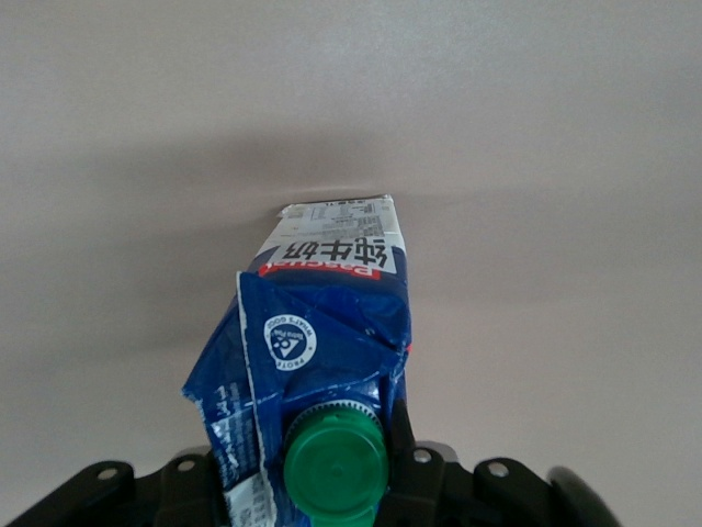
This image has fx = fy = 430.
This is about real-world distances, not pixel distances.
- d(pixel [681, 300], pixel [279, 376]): 37.1 centimetres.
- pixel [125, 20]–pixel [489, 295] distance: 31.0 centimetres.
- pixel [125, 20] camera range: 25.2 centimetres.
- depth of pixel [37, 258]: 30.0 centimetres.
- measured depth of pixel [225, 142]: 28.1 centimetres.
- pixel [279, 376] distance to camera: 12.3 centimetres.
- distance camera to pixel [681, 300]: 34.9 centimetres.
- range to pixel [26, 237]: 29.4 centimetres.
